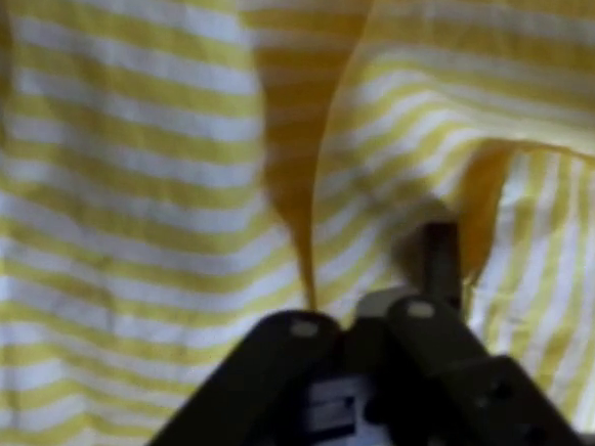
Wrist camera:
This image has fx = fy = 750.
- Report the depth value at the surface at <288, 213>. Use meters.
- Roughly 0.162 m from the viewpoint.
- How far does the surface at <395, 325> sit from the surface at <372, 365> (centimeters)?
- Roughly 0.7 cm.
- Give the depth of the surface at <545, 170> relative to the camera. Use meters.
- Around 0.154 m.
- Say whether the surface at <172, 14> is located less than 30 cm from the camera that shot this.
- yes
